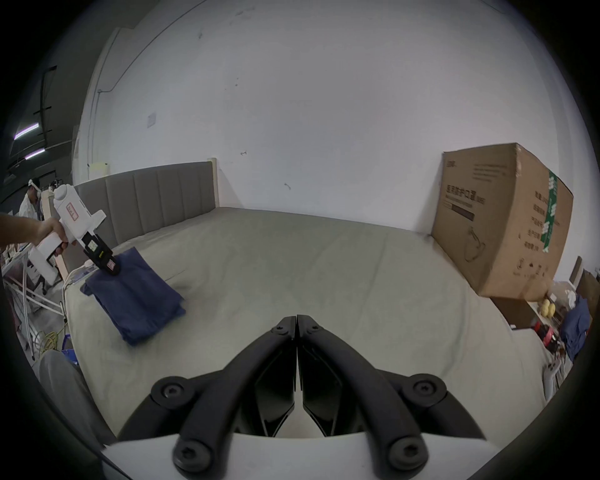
From the viewpoint of this photo, point (x=296, y=310) is 36.7 centimetres away.
From where the picture was taken, point (x=310, y=147) is about 96.2 centimetres away.
The distance separating point (x=404, y=337) and point (x=449, y=214) is roughly 74.0 centimetres.
Point (x=334, y=214) appears at a camera distance of 106.7 centimetres.
